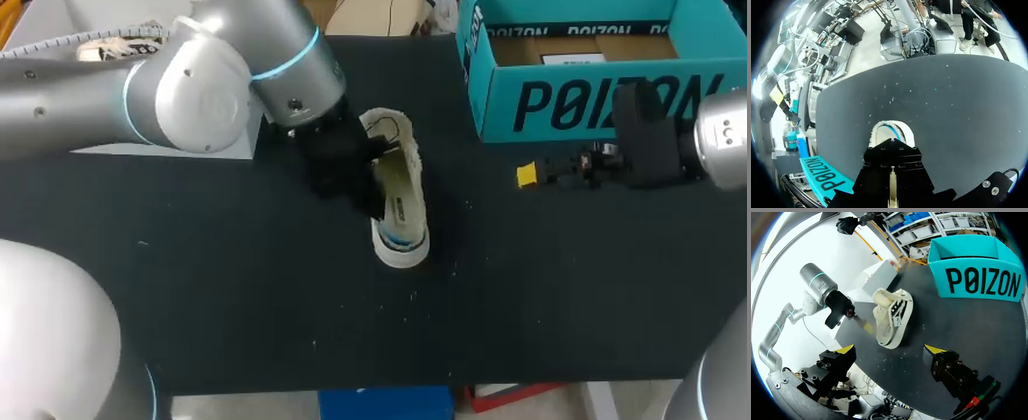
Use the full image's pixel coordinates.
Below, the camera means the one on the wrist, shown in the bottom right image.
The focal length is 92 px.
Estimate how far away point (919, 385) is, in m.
0.193
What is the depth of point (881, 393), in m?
0.755
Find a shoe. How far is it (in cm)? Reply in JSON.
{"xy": [891, 316], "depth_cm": 29.8}
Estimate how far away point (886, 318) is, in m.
0.325
